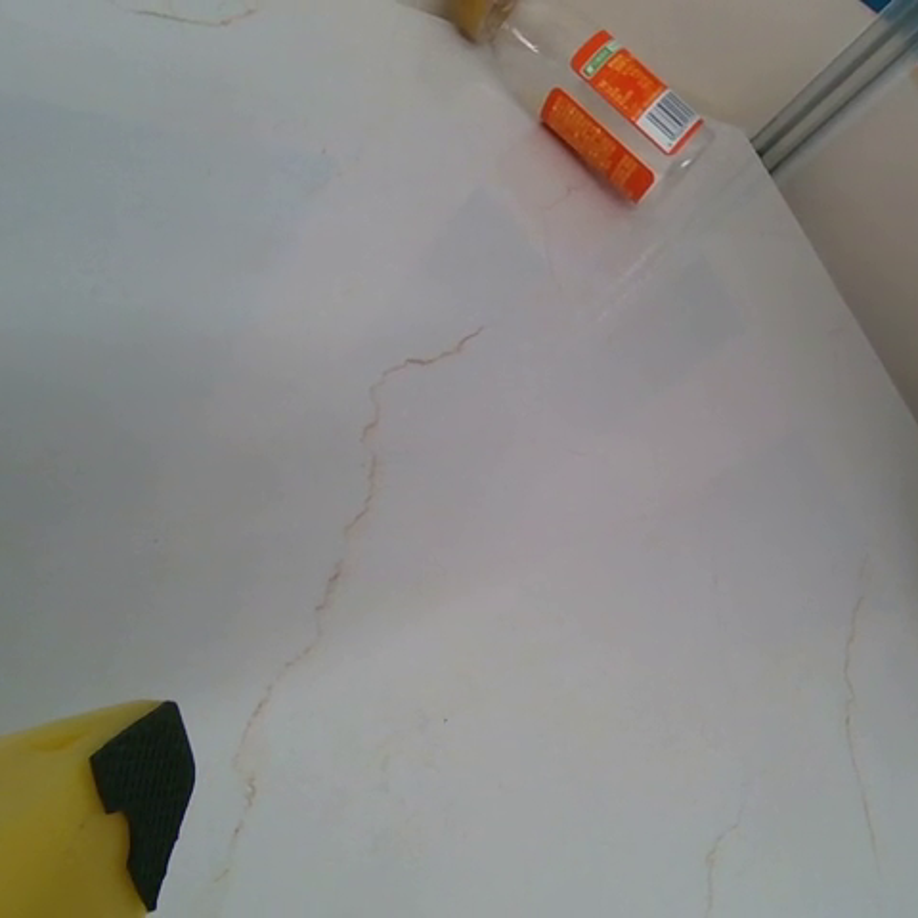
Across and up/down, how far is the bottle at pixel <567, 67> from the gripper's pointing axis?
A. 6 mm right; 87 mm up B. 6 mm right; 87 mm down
A.
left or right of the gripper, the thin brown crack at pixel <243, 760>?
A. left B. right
A.
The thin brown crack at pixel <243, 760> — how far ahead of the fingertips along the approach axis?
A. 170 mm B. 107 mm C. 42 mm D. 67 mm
D.
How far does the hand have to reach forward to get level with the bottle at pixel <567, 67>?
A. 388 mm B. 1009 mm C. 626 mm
A.
